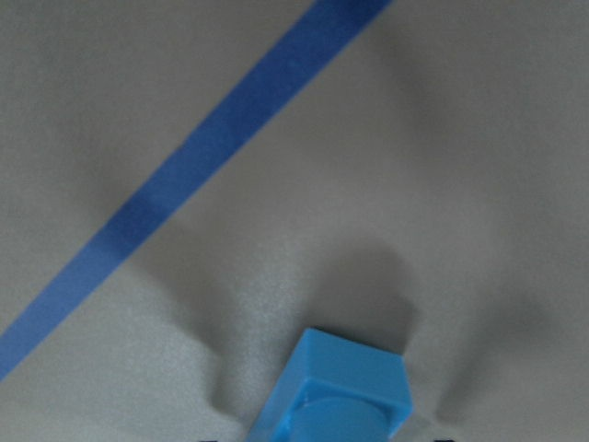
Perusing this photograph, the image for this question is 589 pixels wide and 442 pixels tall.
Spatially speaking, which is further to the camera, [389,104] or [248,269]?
[248,269]

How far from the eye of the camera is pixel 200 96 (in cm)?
9.1

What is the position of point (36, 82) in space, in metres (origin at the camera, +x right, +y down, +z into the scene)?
(-0.055, -0.030, 0.090)

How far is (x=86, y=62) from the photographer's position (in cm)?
8.8

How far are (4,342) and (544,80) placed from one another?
16.4cm

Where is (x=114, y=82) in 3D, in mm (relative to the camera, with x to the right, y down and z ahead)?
(-38, -30, 90)

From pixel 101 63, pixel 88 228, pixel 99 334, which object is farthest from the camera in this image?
pixel 99 334

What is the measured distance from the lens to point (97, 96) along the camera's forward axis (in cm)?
9.2

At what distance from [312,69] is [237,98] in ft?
0.06

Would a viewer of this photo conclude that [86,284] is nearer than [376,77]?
No

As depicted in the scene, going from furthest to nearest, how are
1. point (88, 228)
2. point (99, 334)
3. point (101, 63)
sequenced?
1. point (99, 334)
2. point (88, 228)
3. point (101, 63)

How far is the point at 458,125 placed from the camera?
0.307ft

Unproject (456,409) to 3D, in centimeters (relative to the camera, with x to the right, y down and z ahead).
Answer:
(5.5, 6.4, 14.7)

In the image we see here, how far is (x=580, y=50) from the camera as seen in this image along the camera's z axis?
0.279ft

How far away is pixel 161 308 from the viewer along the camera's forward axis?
0.408ft

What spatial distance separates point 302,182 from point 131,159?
40 millimetres

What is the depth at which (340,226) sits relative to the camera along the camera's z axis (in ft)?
0.35

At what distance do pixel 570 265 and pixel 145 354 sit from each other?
126 mm

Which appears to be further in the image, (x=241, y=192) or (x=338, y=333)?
(x=338, y=333)

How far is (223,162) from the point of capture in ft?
0.33

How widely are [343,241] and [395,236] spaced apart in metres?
0.01

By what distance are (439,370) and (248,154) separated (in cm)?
9.3

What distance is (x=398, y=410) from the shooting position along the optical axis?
11.6 centimetres
